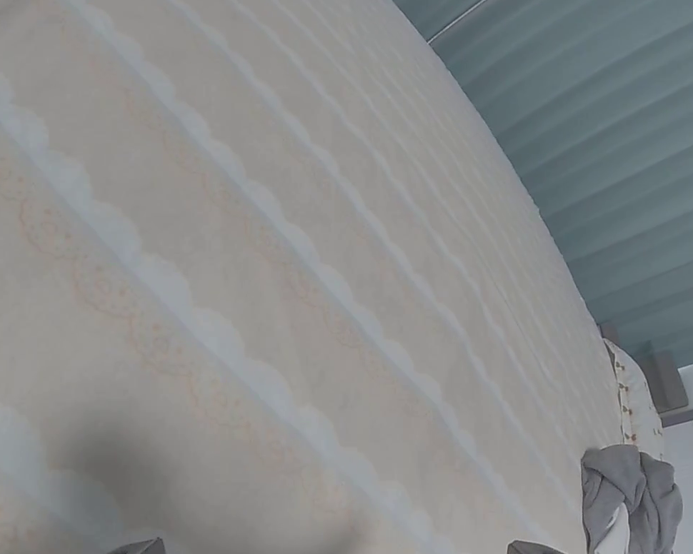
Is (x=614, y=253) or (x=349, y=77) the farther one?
(x=614, y=253)

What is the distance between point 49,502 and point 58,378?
37 mm

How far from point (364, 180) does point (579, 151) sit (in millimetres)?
1323

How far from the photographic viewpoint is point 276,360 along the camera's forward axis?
5.95 inches

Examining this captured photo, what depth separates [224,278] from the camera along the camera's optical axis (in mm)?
152

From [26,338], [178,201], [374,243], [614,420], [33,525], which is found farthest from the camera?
[614,420]

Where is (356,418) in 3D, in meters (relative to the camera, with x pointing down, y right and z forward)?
(0.066, 0.005, 0.167)

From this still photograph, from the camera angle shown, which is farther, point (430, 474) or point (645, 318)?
point (645, 318)

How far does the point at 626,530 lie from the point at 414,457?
45.1 centimetres

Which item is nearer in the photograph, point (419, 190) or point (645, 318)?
point (419, 190)

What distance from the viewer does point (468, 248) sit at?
386mm

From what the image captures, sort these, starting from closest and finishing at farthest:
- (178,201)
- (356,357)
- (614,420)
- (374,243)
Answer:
(178,201) < (356,357) < (374,243) < (614,420)

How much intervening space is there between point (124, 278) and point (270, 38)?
258 mm

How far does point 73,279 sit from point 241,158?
11.1cm

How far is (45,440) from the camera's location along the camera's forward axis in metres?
0.079

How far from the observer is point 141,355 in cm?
11.3

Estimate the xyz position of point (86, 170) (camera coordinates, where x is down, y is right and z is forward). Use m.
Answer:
(-0.046, -0.099, 0.128)

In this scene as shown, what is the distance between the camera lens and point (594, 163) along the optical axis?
1227 millimetres

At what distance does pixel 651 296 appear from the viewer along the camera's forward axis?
1333 mm

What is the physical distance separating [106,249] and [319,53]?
0.310 meters

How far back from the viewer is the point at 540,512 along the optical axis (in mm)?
277

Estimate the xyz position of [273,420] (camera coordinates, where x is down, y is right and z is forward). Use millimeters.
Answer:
(55, -29, 136)

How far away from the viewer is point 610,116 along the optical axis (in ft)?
3.723
